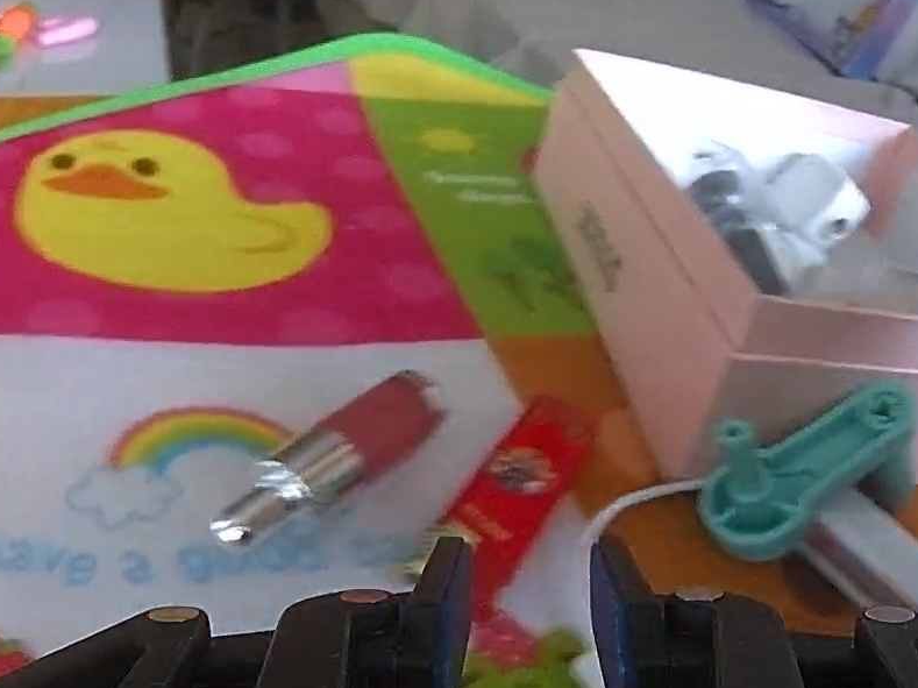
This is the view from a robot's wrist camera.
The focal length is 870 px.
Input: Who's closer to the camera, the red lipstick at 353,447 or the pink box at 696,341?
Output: The red lipstick is nearer the lens.
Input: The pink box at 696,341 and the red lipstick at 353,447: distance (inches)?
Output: Around 3.9 in, point to point.
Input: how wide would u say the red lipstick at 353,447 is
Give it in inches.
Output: I'd estimate 0.7 in.
